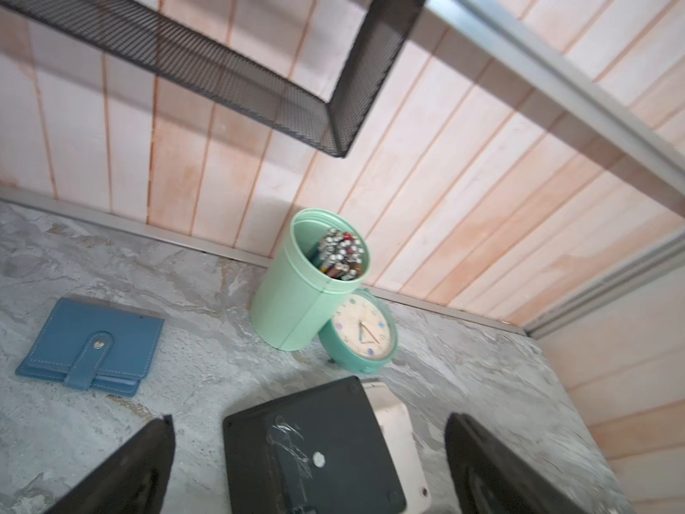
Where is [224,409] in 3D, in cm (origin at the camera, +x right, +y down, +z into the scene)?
(-13.2, 15.9, 30.5)

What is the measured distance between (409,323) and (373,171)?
27.2cm

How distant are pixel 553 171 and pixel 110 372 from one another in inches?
24.73

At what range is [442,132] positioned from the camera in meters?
0.41

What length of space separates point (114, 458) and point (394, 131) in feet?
1.33

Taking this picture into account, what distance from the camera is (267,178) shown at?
1.327ft

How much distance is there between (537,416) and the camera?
56.8 cm

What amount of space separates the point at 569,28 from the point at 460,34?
11.2cm

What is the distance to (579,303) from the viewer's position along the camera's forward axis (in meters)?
0.72

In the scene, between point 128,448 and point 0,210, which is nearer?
point 128,448

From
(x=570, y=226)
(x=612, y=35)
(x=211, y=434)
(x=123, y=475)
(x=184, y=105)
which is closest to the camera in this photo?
(x=123, y=475)

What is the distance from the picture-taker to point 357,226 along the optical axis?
1.610 ft

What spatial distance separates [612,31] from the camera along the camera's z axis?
35.1 centimetres

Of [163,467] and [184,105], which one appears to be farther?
[184,105]

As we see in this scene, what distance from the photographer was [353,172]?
0.42 m

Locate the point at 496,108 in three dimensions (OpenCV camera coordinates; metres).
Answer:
(0.192, -0.176, 0.395)

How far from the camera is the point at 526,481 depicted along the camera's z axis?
0.07 m
